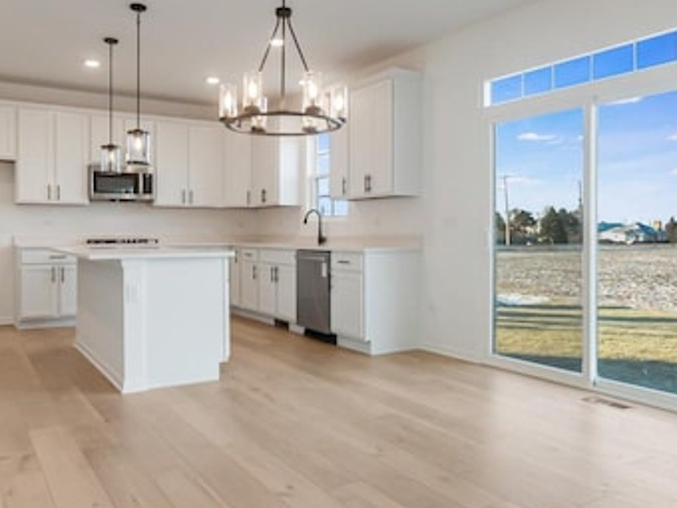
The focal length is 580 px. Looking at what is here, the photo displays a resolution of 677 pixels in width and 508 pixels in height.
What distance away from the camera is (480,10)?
4.71m

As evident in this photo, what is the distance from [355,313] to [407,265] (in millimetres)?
692

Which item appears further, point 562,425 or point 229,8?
point 229,8

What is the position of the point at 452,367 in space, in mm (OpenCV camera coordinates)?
(941, 931, 4929)

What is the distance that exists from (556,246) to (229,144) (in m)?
4.78

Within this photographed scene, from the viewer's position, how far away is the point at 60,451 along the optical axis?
2.97 metres

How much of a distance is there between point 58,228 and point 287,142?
3.06 meters

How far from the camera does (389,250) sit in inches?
215

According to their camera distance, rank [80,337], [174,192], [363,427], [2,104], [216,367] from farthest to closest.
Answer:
[174,192]
[2,104]
[80,337]
[216,367]
[363,427]

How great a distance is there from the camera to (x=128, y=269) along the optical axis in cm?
397

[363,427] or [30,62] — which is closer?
[363,427]

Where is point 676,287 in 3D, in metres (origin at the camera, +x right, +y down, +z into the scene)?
(2.19, 0.21, 3.90)

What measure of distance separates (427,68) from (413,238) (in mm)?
1642

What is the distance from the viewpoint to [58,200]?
673 centimetres

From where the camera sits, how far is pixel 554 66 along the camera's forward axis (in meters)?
4.48

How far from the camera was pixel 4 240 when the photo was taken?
265 inches

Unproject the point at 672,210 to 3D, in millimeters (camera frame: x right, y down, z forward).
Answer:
(2165, -295, 3875)

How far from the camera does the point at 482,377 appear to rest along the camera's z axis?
15.1 ft

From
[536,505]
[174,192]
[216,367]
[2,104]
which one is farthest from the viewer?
[174,192]

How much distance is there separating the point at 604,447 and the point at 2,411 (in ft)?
11.5

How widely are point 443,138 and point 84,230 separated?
4.66 meters

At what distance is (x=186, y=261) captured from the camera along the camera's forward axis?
13.8 ft

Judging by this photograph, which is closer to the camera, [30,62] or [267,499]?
[267,499]
